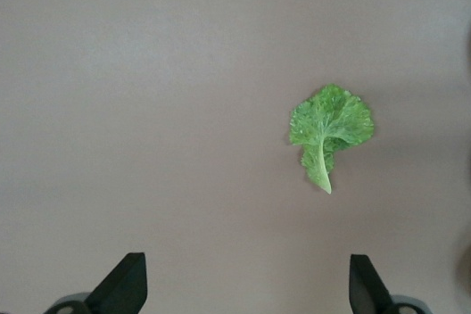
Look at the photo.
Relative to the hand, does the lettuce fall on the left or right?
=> Relative to the gripper, the lettuce is on the right.
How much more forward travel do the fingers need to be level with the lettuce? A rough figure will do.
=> The approach depth from the fingertips to the lettuce is about 0.39 metres.
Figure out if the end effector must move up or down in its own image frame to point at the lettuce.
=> In the wrist camera frame, the gripper points at the lettuce by going up.
